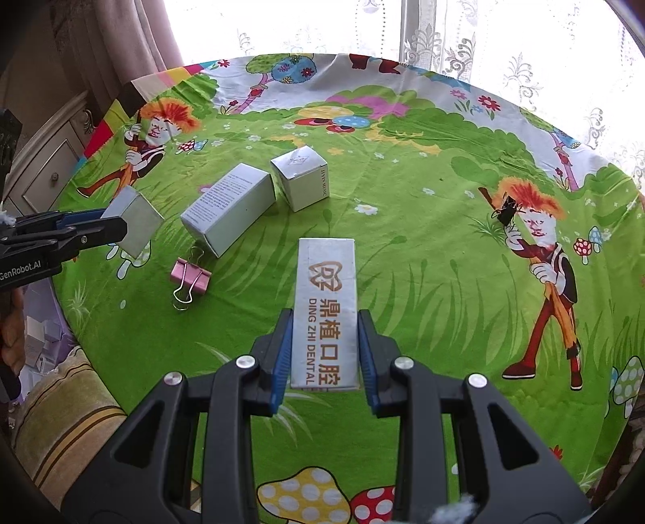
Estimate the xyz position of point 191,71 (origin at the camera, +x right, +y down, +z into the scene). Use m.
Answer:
(-0.295, -0.390, 0.377)

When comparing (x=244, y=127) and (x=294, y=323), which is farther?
(x=244, y=127)

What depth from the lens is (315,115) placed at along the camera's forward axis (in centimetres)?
35.6

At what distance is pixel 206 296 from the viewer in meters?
0.188

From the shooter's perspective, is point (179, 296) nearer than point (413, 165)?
Yes

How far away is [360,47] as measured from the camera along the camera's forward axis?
421 millimetres

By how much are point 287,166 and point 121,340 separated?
230 millimetres

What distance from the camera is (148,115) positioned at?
31.8 centimetres

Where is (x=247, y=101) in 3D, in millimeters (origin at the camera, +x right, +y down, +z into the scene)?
(-154, -292, 406)

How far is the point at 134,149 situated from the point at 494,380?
56.8 cm

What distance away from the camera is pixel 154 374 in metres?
0.149

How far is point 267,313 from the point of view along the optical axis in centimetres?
17.9

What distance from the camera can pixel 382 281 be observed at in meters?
0.188

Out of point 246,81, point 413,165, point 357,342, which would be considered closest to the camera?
point 357,342

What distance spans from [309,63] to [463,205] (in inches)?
16.83

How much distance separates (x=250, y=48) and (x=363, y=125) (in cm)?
43.1

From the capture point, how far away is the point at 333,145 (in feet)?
0.979
